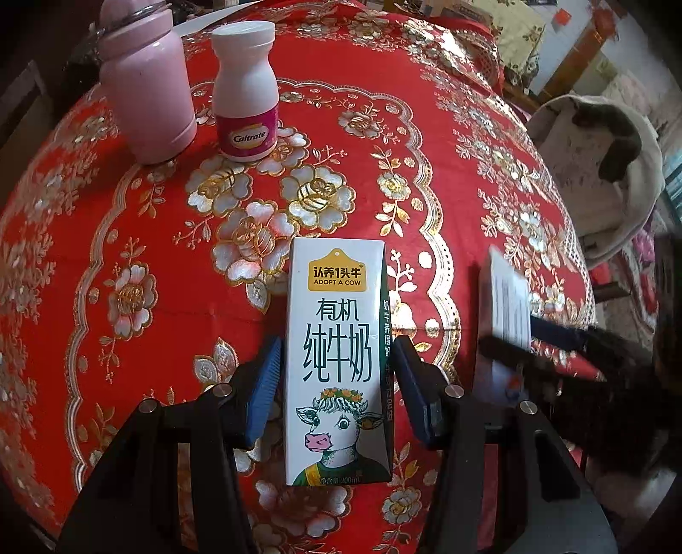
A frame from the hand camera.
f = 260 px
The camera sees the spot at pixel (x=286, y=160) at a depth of 0.192 m.
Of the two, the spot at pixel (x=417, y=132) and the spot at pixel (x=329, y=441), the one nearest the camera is the spot at pixel (x=329, y=441).
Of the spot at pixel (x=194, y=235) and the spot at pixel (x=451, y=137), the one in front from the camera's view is the spot at pixel (x=194, y=235).
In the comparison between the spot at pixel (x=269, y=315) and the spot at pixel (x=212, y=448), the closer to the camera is the spot at pixel (x=212, y=448).
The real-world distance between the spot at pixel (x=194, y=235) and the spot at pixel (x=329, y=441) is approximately 0.147 m.
